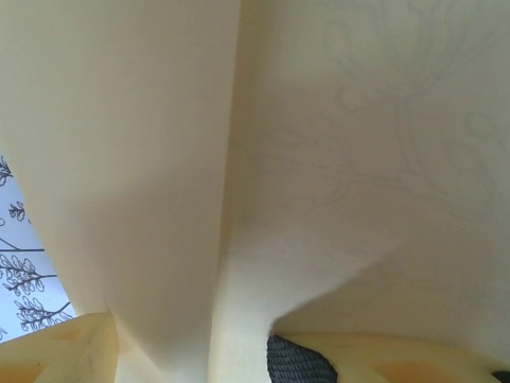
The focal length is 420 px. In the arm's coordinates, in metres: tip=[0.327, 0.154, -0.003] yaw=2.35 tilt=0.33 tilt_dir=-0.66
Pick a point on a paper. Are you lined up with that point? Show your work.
Paper: pixel (381, 212)
Going straight down, the gripper lands at: (211, 328)
Gap right in the image ~ 0.029 m
Gap up in the image ~ 0.038 m
Image right, in the arm's axes = (cos(yaw), sin(yaw)) = (cos(2.35), sin(2.35)) = (-0.703, 0.711)
Image up, in the arm's axes = (-sin(yaw), cos(yaw)) = (-0.711, -0.703)
Move = gap right * image right + gap up * image up = 0.029 * (-0.703, 0.711) + 0.038 * (-0.711, -0.703) = (-0.047, -0.006) m
Goal = tip + move = (0.327, 0.154) + (-0.047, -0.006) = (0.280, 0.148) m
Distance to move = sqrt((-0.047)**2 + (-0.006)**2) = 0.047 m
Lined up (within 0.02 m)? 0.047 >= 0.02, so no
